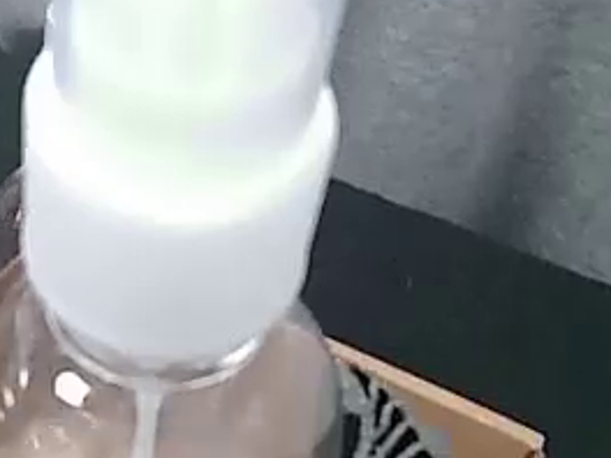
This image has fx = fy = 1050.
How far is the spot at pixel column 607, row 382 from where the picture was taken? 36.6 cm
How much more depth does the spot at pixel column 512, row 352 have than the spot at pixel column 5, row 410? 26.6 cm
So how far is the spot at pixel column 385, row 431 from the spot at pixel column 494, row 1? 46.3 cm
